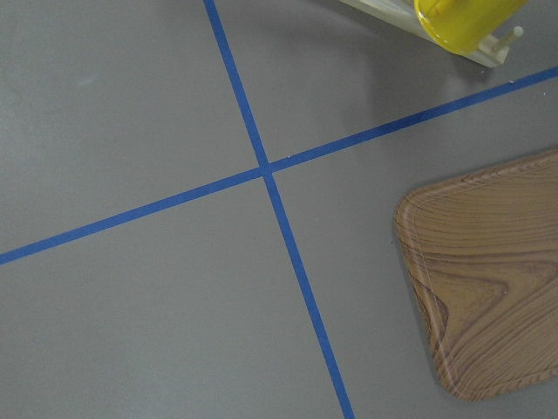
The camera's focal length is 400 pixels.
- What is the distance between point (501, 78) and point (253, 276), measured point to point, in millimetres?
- 321 mm.
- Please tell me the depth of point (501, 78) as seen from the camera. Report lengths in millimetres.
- 409 mm.
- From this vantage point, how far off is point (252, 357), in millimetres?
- 408 mm.
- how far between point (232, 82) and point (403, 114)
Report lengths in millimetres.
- 175 mm.
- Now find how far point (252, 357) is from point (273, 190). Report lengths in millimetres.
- 169 mm.
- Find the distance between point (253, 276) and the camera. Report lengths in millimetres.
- 407 mm.
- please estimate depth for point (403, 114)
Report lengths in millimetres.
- 409 mm.
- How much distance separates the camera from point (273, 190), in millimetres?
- 408 mm.
